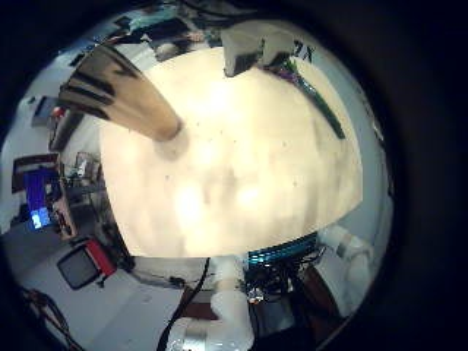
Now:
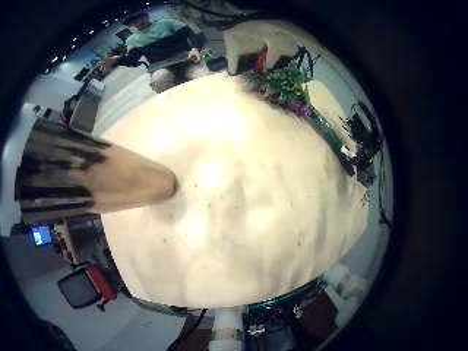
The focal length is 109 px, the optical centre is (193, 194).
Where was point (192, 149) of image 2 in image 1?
[194, 97]
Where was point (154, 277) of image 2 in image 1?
[154, 223]
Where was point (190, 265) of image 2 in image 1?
[191, 202]
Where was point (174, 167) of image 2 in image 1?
[179, 111]
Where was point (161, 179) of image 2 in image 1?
[169, 109]
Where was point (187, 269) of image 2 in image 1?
[188, 207]
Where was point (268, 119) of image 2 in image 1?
[260, 80]
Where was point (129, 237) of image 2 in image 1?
[131, 183]
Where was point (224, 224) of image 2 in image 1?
[223, 156]
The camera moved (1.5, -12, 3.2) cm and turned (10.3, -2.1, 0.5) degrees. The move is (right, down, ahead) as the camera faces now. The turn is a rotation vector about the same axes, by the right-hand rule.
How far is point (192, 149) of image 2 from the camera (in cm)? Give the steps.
Match in image 1: (194, 97)
Lens distortion: too large to triangulate
Depth ≈ 26.8 cm
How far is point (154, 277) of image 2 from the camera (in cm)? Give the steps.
Match in image 1: (154, 223)
Lens distortion: too large to triangulate
Depth ≈ 30.5 cm
